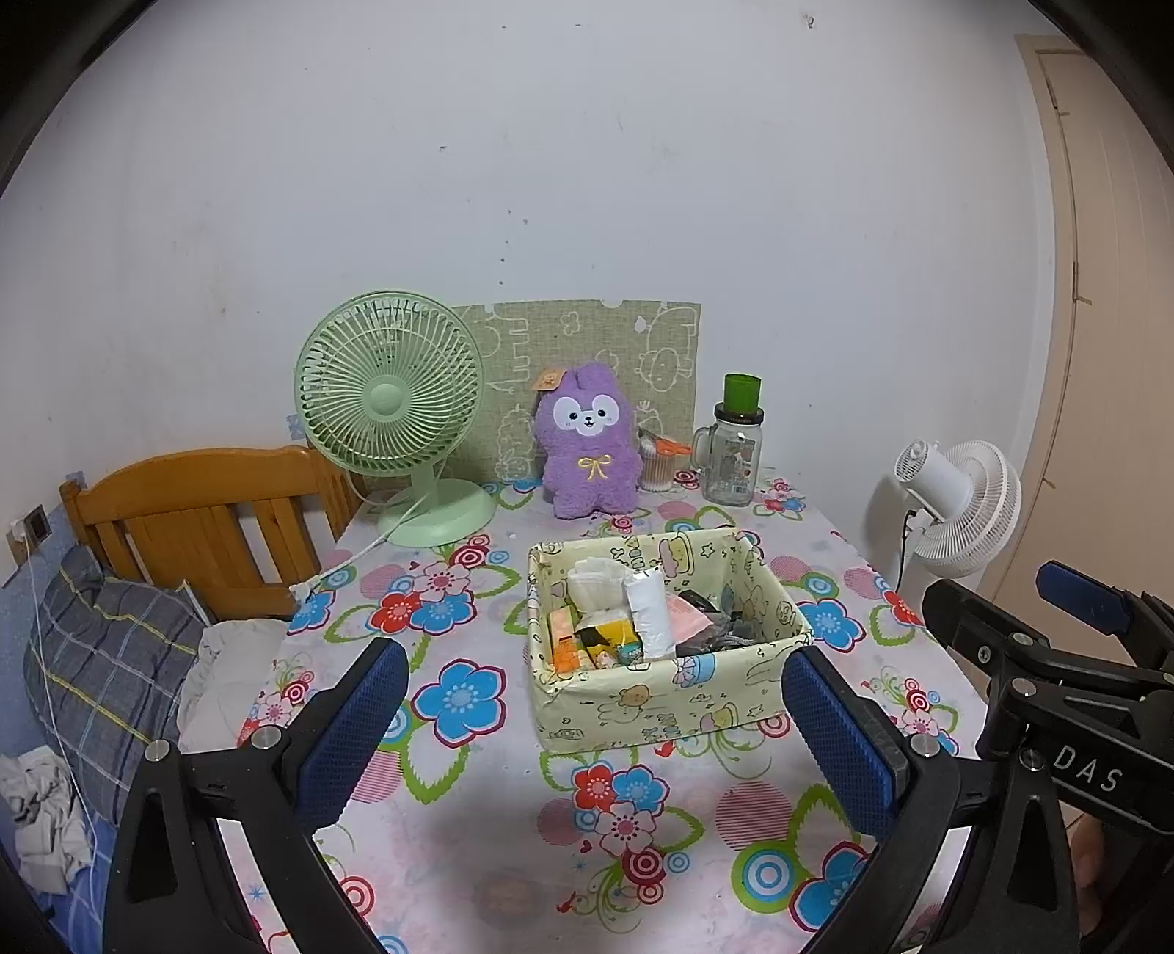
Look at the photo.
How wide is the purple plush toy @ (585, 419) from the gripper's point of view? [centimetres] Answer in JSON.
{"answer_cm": 12.3}

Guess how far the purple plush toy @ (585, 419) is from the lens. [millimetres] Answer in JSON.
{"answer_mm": 603}

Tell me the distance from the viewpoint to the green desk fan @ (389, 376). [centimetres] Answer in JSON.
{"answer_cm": 40.9}

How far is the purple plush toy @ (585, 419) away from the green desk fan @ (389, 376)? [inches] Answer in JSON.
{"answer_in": 10.9}

